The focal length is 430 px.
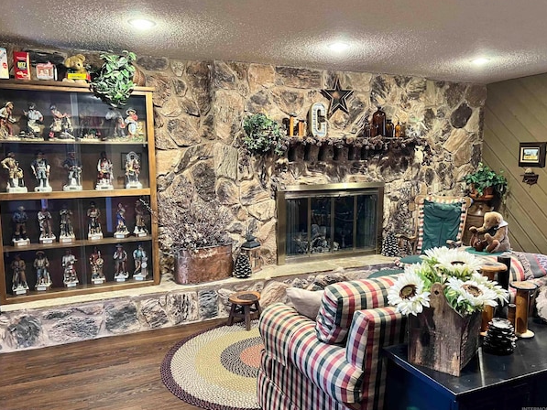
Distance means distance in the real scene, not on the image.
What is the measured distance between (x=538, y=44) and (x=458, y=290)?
298 cm

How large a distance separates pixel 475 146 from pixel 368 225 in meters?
1.85

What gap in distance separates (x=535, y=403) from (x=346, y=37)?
8.75 feet

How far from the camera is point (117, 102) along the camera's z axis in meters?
3.66

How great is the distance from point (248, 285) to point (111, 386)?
1.57 meters

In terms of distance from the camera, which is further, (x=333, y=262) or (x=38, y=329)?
(x=333, y=262)

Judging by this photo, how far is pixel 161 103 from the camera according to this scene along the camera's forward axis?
4092mm

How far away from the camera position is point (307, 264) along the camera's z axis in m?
4.66

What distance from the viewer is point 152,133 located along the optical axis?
12.7ft

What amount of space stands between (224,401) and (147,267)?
177cm

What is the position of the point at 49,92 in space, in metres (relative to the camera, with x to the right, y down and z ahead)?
(-1.88, -0.94, 3.60)

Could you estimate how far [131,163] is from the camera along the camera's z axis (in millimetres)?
3946

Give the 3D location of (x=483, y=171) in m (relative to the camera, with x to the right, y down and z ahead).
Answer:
(2.59, -0.41, 5.29)

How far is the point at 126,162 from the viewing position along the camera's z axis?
3939 mm

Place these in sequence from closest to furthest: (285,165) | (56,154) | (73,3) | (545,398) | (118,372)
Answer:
(545,398) → (73,3) → (118,372) → (56,154) → (285,165)

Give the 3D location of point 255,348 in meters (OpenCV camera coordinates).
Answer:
(-0.14, 1.12, 3.34)

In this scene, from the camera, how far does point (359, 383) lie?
1.80 metres

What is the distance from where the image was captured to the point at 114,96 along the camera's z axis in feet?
11.8

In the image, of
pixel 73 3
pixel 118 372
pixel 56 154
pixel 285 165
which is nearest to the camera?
pixel 73 3

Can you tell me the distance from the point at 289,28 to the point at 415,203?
284 centimetres

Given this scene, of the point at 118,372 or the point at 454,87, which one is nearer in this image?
the point at 118,372

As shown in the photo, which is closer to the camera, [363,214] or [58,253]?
[58,253]

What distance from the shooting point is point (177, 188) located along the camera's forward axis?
4.20 metres
